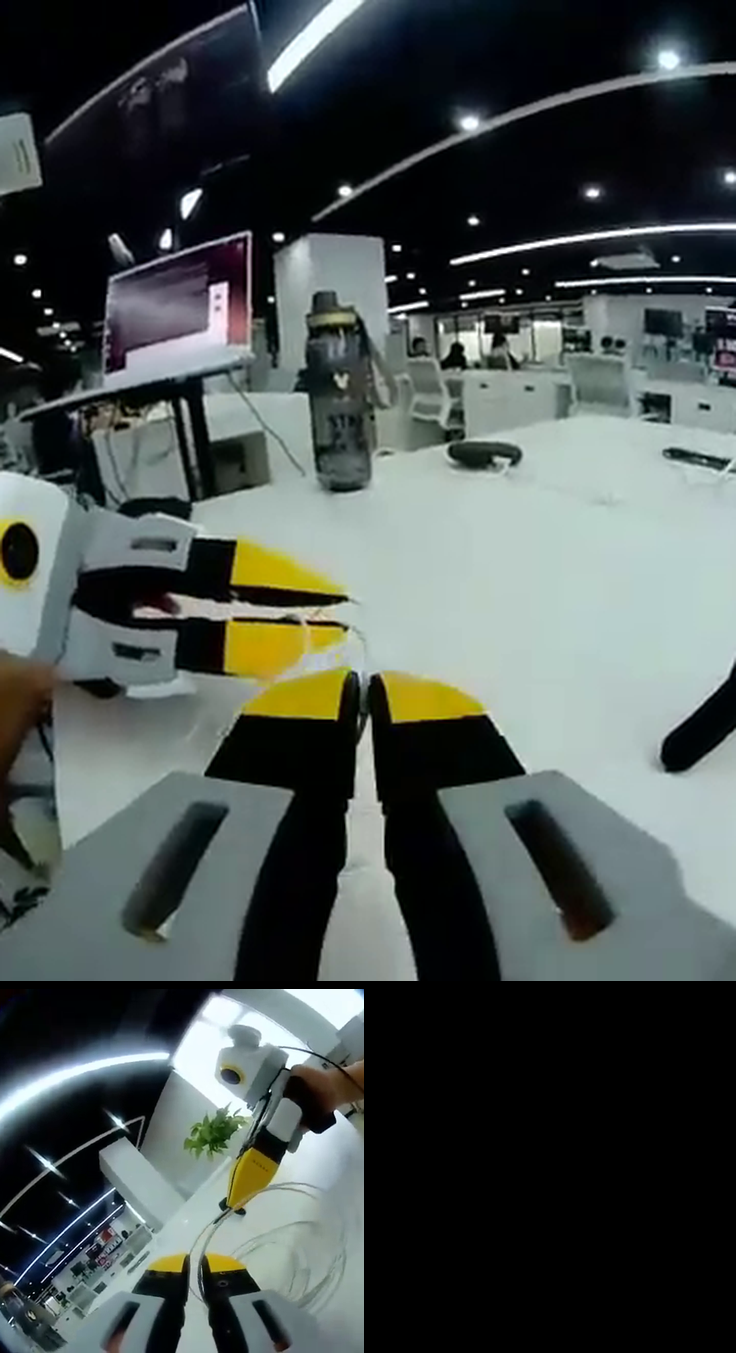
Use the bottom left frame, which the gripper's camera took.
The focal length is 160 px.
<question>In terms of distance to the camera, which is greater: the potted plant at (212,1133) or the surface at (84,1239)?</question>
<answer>The surface at (84,1239).</answer>
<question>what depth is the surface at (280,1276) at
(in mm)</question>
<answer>91 millimeters.</answer>
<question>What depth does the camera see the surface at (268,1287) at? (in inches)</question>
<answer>3.6 inches.</answer>
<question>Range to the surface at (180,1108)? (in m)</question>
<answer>2.782 meters.</answer>
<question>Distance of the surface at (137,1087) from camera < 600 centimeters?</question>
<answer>Yes.</answer>
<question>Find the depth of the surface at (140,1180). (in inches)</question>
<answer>114.0 inches.</answer>
